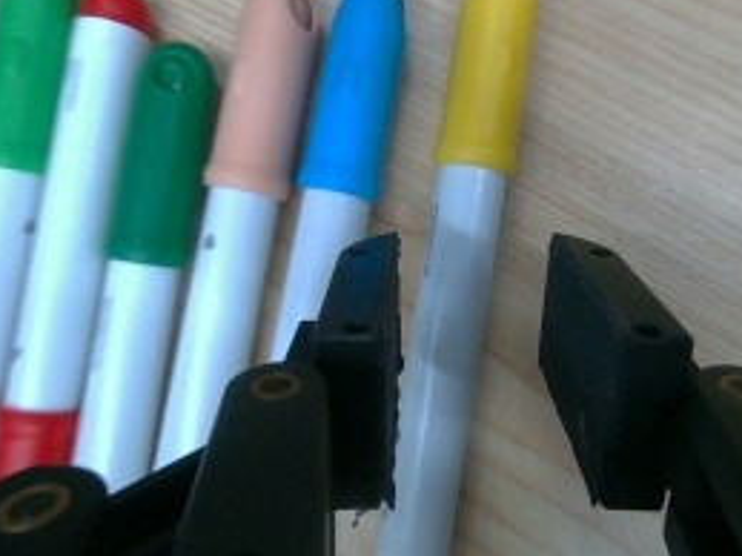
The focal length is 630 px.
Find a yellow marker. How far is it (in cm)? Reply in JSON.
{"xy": [451, 273], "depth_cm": 12.7}
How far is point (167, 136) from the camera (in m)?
0.128
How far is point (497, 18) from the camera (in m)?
0.126
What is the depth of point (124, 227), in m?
0.126
